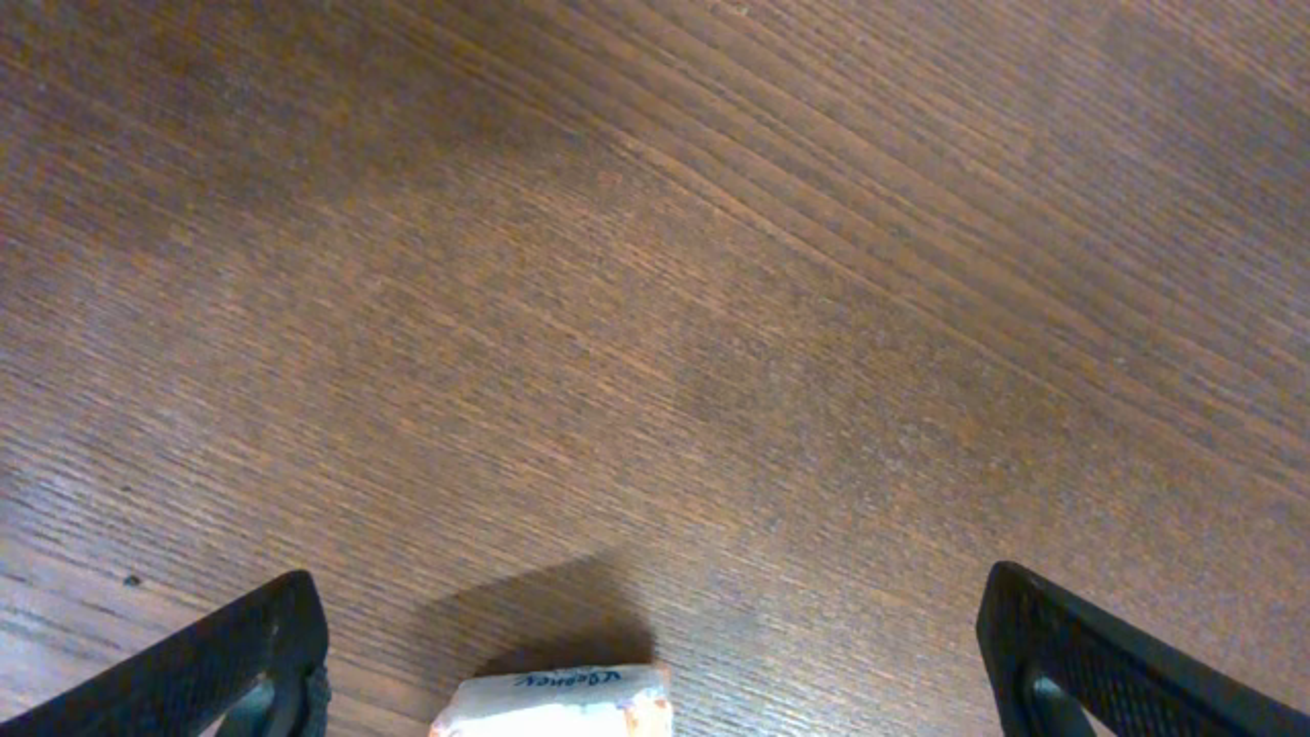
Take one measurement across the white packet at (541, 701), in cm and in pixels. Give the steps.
True size ≈ 5.2 cm
Endpoints: (451, 701), (668, 701)
Size in the image = 668 - 451 = 217 px
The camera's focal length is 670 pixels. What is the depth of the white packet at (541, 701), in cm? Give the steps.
Depth = focal length × true size / size in the image = 670 × 5.2 / 217 = 16.1 cm
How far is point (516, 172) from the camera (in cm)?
16.5
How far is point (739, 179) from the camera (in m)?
0.172
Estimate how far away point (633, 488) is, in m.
0.171
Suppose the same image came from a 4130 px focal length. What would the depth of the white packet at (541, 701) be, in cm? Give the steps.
Depth = focal length × true size / size in the image = 4130 × 5.2 / 217 = 99.0 cm
